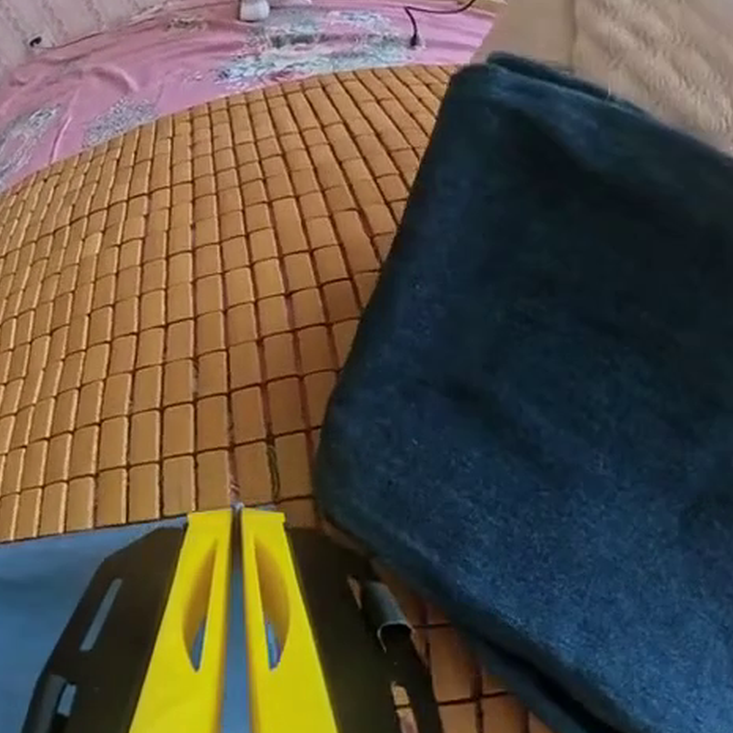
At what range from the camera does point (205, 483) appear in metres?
0.208

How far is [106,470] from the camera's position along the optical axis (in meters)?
0.213

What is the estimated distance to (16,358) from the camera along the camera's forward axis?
275mm

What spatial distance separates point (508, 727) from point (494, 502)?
0.103 metres

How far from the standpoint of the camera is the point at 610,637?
0.402 feet

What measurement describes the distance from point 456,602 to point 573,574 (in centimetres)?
4.2

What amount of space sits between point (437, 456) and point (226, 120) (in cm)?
43.4

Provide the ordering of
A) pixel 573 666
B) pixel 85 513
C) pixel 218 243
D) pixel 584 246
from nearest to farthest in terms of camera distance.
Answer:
pixel 573 666
pixel 584 246
pixel 85 513
pixel 218 243

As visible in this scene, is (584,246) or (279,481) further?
(279,481)

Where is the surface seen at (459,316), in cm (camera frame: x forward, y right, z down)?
(16.8, 3.4, -1.9)

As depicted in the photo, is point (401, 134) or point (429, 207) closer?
point (429, 207)

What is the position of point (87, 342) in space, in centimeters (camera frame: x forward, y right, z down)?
(27.5, -19.2, -2.8)

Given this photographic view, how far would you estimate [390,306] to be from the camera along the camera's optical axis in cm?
17.1

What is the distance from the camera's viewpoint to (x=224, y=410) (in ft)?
0.761

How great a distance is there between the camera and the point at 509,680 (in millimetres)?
130

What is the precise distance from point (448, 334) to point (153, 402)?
16.9 centimetres

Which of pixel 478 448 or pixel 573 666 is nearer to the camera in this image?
pixel 573 666

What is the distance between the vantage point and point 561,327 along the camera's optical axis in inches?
6.27

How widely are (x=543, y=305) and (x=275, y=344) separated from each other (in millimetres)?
150

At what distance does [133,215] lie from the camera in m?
0.350

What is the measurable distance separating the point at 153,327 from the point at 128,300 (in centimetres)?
3.7

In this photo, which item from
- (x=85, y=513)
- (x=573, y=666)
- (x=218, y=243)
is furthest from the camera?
(x=218, y=243)

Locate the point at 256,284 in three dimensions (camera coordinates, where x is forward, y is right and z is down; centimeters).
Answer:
(29.0, -6.9, -5.6)
